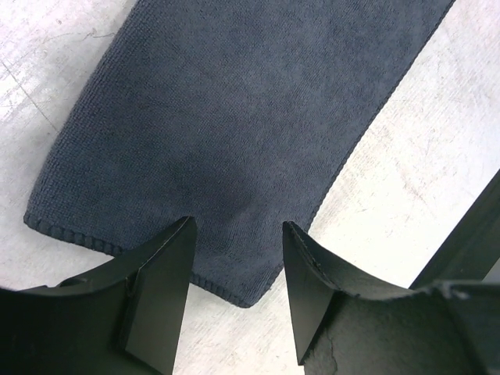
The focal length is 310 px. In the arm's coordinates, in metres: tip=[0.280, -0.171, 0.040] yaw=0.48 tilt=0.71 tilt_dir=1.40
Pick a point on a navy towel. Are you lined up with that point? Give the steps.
Navy towel: pixel (223, 112)
Where the gripper would land if lowered straight down: (221, 210)
Gap right in the picture: about 0.002 m
Gap up in the picture: about 0.051 m
Picture right, in the arm's axes = (cos(yaw), sin(yaw)) = (cos(0.48), sin(0.48)) = (0.887, 0.462)
Picture up, in the arm's axes = (-sin(yaw), cos(yaw)) = (-0.462, 0.887)
Move = gap right * picture right + gap up * picture up = 0.002 * (0.887, 0.462) + 0.051 * (-0.462, 0.887) = (-0.022, 0.046) m
Target = tip + move = (0.280, -0.171) + (-0.022, 0.046) = (0.258, -0.125) m
Distance to move = sqrt((-0.022)^2 + 0.046^2) = 0.051 m
Lined up (within 0.02 m)? 0.051 >= 0.02, so no
